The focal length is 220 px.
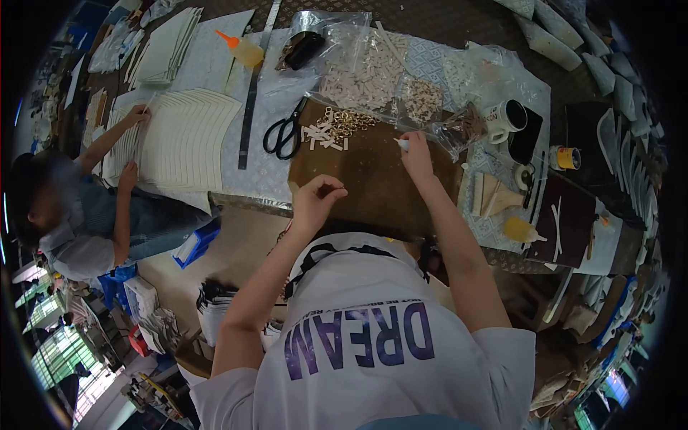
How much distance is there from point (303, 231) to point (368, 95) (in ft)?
1.227

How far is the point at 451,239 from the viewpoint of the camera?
0.385m

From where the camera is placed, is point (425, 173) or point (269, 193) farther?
point (269, 193)

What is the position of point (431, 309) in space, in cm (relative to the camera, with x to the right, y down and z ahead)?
(10.6, 10.1, 22.5)

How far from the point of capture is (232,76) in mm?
503

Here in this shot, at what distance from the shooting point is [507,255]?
22.19 inches

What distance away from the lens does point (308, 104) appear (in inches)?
20.13

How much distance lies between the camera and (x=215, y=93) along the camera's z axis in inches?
20.32

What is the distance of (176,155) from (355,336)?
0.739m

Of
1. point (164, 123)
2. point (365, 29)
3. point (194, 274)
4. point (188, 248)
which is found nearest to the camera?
point (365, 29)

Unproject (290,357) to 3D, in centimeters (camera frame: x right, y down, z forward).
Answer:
(-5.1, 14.2, 19.7)

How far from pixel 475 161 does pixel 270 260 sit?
0.567 meters

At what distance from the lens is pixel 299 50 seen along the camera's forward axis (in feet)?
1.389

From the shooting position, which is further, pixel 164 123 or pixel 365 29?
pixel 164 123

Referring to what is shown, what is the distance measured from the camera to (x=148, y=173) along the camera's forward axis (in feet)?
1.920

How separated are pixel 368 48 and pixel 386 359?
660 mm

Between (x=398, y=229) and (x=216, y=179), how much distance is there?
545 millimetres

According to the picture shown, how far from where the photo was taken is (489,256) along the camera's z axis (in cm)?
57.0

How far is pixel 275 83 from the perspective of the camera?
0.469 m

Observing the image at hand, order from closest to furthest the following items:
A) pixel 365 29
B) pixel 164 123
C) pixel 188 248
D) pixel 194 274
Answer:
1. pixel 365 29
2. pixel 164 123
3. pixel 188 248
4. pixel 194 274

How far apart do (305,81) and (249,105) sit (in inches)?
6.95

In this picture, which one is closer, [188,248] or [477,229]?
[477,229]

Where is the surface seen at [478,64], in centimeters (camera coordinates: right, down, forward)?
(40.0, -45.3, 41.4)
